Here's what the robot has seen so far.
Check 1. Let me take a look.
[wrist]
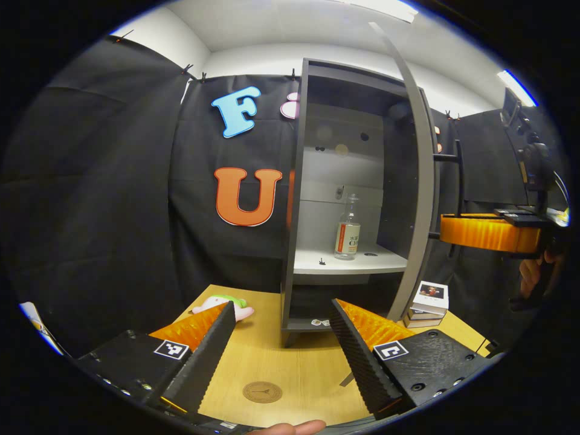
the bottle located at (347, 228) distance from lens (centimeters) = 48.9
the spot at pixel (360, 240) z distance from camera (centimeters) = 70.8
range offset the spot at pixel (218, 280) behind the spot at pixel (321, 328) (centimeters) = 44.8
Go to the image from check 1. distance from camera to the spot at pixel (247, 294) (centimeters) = 79.3
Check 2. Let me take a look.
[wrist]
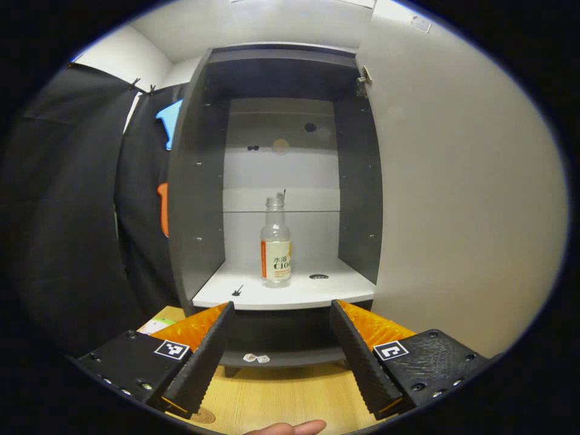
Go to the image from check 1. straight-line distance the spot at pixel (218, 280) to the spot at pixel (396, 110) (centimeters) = 114.0
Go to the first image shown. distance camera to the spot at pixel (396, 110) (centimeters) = 50.2
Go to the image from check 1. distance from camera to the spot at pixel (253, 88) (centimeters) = 79.3
